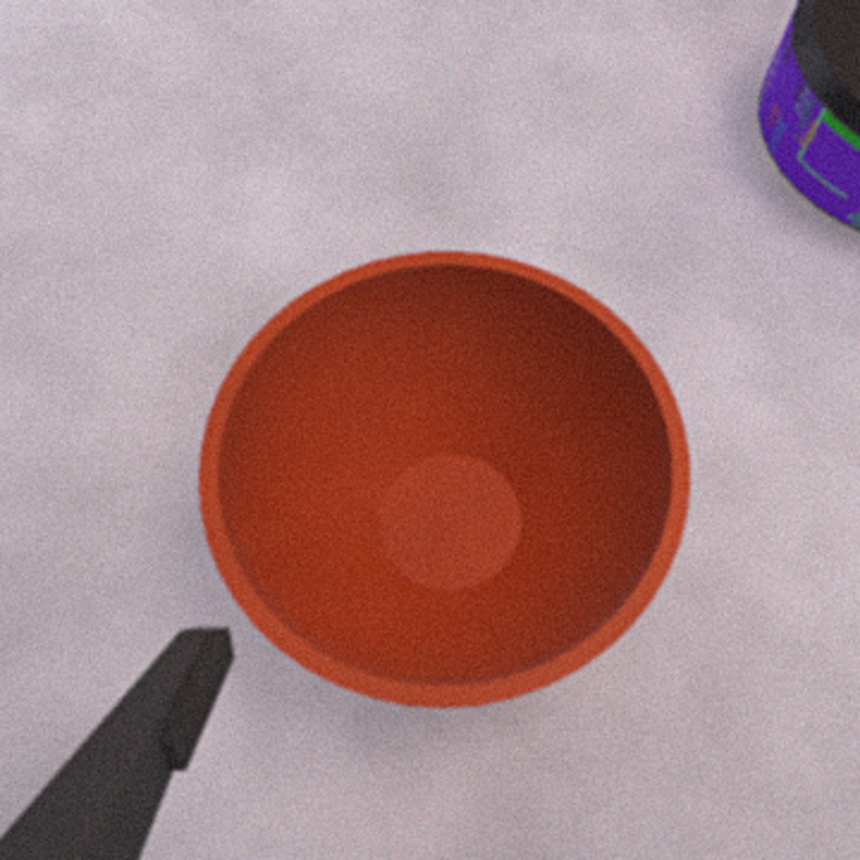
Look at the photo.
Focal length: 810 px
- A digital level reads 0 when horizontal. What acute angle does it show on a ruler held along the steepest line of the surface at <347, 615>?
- 52°.
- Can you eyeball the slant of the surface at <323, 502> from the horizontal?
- 46°.
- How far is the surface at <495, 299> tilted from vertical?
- 13°.
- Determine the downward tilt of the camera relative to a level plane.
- 66°.
